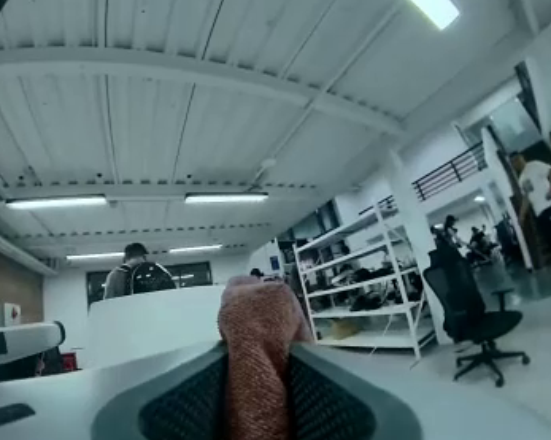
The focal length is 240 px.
What's the 3D distance the spot at <329, 75> to the spot at <273, 185> in m?
About 2.19 m
How far is the spot at <273, 185> from me, looking through this camera in m?
About 4.07 m
Which is closest to the camera between the spot at <423, 115> and the spot at <235, 234>?
The spot at <423, 115>
Which has the larger depth value, the spot at <329, 75> or the spot at <326, 121>?
The spot at <326, 121>
ok so the spot at <302, 65> and the spot at <356, 134>, which one is further away from the camera in this shot
The spot at <356, 134>
Taking depth into account, what's the distance between the spot at <302, 65> and the spot at <356, 134> in m?
About 1.49 m
